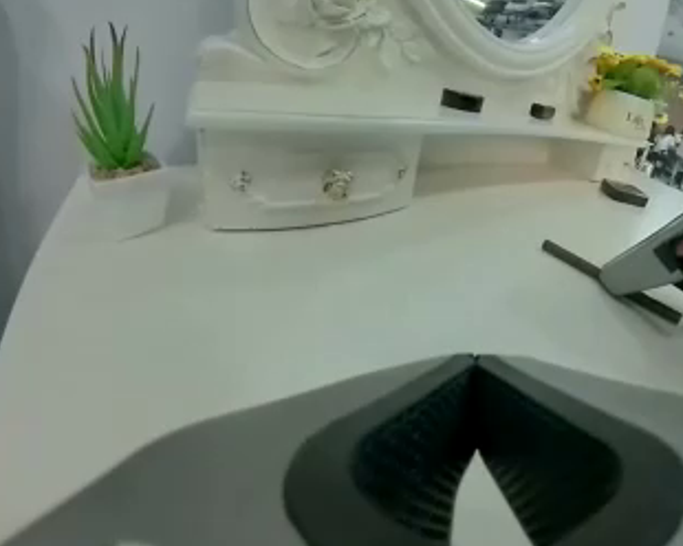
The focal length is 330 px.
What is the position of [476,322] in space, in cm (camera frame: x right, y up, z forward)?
(7.8, -3.2, 19.0)

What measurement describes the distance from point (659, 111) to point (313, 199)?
0.641 meters

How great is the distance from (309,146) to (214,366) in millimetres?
147

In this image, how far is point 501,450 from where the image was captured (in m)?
0.093

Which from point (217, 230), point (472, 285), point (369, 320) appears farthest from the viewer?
point (217, 230)

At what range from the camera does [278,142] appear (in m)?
0.220

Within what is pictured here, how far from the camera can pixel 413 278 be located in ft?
0.736

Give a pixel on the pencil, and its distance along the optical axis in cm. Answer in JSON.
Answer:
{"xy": [565, 256], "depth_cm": 23.7}

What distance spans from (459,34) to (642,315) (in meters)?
0.358

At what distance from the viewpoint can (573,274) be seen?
0.225 m

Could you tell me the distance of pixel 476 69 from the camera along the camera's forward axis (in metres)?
0.351

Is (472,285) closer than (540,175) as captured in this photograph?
Yes

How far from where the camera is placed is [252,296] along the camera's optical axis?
205mm

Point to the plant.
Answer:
(115, 119)

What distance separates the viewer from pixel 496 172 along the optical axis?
1.385 ft

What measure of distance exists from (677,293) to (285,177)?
338 mm

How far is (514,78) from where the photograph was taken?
36.8cm

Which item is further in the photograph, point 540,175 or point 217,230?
point 540,175

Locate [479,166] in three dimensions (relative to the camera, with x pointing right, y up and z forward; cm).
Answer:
(19.6, 15.4, 43.9)
